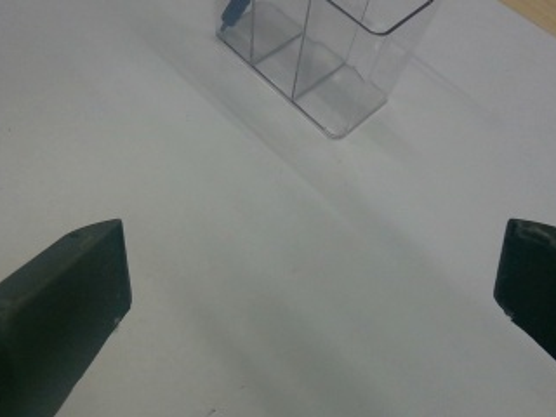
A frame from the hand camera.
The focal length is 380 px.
**Question:** For this image, determine the depth of the point at (221,70). Report lengths in mm. Reply in plain English.
**Answer:** Roughly 267 mm from the viewpoint.

**Question:** Estimate depth: the point at (426,46). Report lengths in mm. Reply in plain English.
**Answer:** About 296 mm.

**Question:** What depth does the camera see the point at (80,152) at? Report lengths in mm. Reply in plain English.
**Answer:** Depth: 231 mm.

**Question:** depth check: the point at (2,341) vs the point at (197,25), which is farther
Reply in plain English.
**Answer:** It would be the point at (197,25).

**Question:** Give the 3D distance separating the point at (37,58) and the point at (80,152). Report lengths in mm. Reply in plain English.
**Answer:** It comes to 86 mm.

